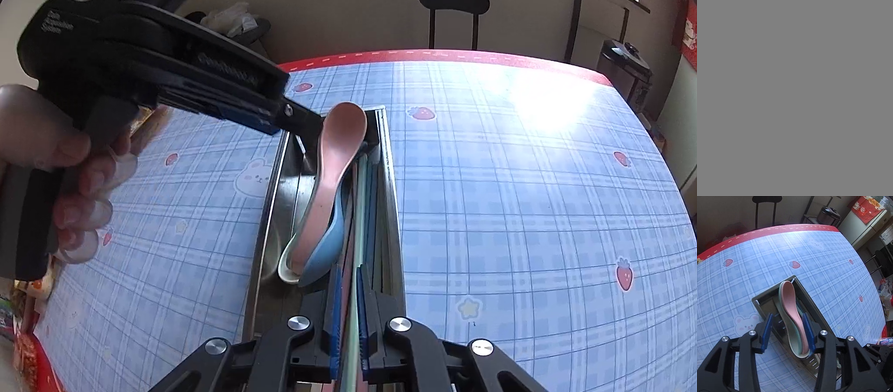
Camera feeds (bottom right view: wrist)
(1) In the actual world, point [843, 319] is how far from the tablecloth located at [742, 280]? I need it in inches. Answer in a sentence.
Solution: The real-world distance between point [843, 319] and the tablecloth located at [742, 280] is approximately 11.4 inches.
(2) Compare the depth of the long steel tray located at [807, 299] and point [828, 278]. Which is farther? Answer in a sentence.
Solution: From the camera's viewpoint, the farther of the long steel tray located at [807, 299] and point [828, 278] is point [828, 278].
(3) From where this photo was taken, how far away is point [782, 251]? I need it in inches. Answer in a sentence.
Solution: Relative to the camera, point [782, 251] sits at a depth of 9.6 inches.
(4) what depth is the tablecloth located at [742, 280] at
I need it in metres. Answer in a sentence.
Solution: Seen from the camera, the tablecloth located at [742, 280] lies at a depth of 0.190 metres.
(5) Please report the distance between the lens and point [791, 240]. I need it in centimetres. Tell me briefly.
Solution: The camera sees point [791, 240] at a depth of 26.6 centimetres.
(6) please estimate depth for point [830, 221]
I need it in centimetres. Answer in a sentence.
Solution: Seen from the camera, point [830, 221] lies at a depth of 79.4 centimetres.
